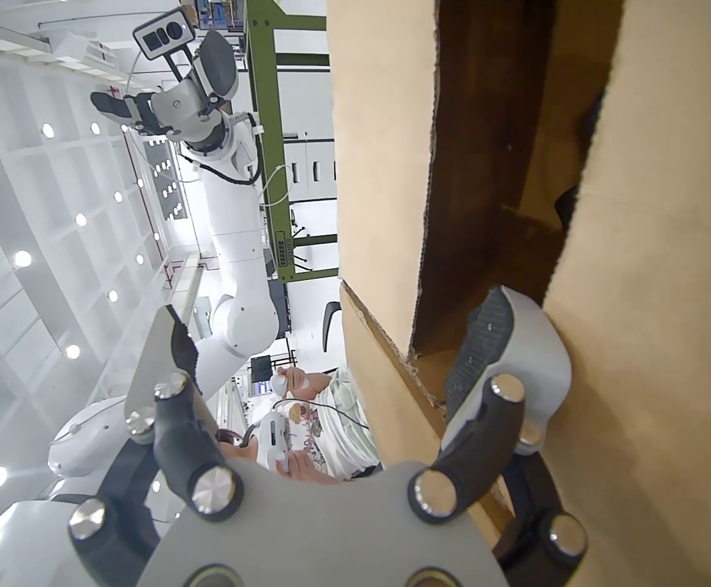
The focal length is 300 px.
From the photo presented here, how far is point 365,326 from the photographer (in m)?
0.217

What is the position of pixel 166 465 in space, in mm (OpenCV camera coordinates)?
(-42, 38, 60)

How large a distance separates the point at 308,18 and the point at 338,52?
658 millimetres

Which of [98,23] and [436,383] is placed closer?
[436,383]

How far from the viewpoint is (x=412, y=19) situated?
94 mm

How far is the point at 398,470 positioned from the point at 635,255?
66 mm

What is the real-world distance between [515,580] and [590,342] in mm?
55

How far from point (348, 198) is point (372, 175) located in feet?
0.142

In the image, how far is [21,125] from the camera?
11.124 ft

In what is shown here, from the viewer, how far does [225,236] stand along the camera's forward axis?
458 mm

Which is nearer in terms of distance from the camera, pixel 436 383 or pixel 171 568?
pixel 171 568

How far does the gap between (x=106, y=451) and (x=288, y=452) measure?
1.938 feet

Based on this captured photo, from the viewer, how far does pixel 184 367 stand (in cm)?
9.1

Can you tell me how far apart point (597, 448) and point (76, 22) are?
6825 millimetres

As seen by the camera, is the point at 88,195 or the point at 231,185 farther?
the point at 88,195

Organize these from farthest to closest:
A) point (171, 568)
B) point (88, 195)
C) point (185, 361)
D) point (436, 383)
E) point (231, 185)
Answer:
point (88, 195) → point (231, 185) → point (436, 383) → point (185, 361) → point (171, 568)

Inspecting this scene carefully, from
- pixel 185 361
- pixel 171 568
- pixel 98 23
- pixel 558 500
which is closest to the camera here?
pixel 171 568

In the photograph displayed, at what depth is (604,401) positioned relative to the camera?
0.070m

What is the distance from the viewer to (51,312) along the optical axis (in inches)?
154.96

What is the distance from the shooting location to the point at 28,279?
3.637 metres

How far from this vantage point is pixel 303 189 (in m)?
1.722

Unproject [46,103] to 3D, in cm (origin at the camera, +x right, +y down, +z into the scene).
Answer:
(-484.5, -299.1, 381.9)

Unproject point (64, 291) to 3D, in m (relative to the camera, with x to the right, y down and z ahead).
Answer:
(-4.494, -0.019, 4.011)
